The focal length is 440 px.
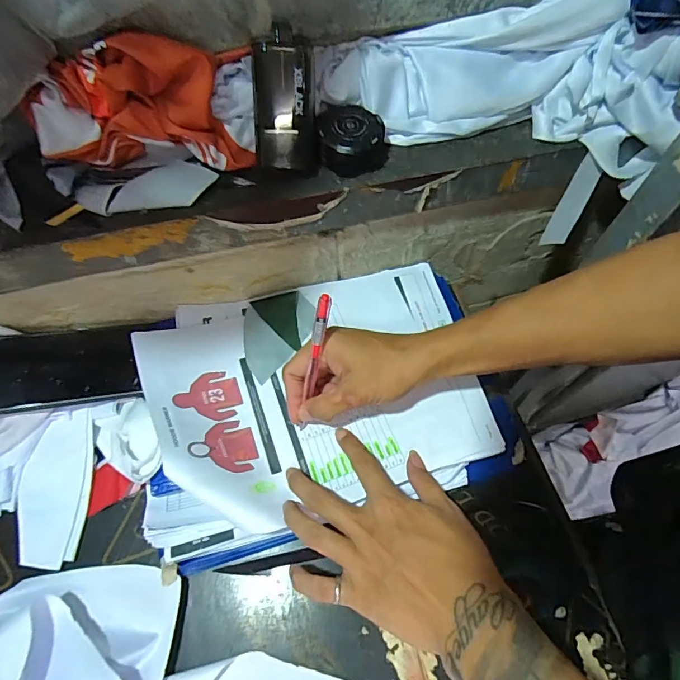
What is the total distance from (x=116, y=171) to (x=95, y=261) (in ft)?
0.24

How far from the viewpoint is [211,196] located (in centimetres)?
35.7

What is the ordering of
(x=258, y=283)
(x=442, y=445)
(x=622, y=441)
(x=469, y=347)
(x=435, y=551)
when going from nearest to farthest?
(x=435, y=551)
(x=469, y=347)
(x=442, y=445)
(x=258, y=283)
(x=622, y=441)

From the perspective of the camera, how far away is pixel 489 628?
257 mm

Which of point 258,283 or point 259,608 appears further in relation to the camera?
point 258,283

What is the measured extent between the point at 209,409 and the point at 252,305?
12.1cm

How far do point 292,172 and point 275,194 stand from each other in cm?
2.4

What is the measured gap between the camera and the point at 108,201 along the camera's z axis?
33.9 centimetres

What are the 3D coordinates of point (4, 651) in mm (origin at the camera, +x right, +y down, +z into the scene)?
(-248, 230, 325)

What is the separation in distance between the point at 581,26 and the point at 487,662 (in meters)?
0.46

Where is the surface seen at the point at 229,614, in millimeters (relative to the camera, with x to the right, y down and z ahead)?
(-93, 231, 371)

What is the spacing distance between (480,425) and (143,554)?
0.33m

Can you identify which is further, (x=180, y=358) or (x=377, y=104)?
(x=180, y=358)

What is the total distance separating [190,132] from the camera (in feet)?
1.10

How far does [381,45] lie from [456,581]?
0.41 m

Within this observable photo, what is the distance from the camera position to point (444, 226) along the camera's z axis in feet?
1.51

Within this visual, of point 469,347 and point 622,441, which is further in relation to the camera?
point 622,441

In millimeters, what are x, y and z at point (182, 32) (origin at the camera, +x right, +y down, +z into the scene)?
(-115, -224, 320)

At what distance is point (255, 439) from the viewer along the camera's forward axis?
411 mm

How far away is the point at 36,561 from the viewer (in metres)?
0.38

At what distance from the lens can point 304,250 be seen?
1.414 ft

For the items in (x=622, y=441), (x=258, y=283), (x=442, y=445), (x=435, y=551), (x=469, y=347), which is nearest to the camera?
(x=435, y=551)

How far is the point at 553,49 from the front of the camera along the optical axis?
0.38 metres
